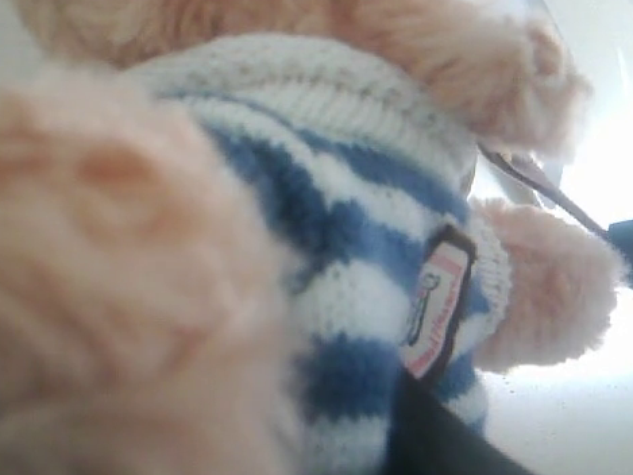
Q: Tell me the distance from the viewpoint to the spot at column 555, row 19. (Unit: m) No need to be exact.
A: 0.81
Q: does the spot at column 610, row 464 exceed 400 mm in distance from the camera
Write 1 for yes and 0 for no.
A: 1
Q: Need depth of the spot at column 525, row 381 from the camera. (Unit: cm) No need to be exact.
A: 52
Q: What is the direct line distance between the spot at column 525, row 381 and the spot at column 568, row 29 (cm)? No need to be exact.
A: 51
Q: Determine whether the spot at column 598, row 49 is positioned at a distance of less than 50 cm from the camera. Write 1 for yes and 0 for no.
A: 0
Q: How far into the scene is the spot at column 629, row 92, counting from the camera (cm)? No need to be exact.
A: 100
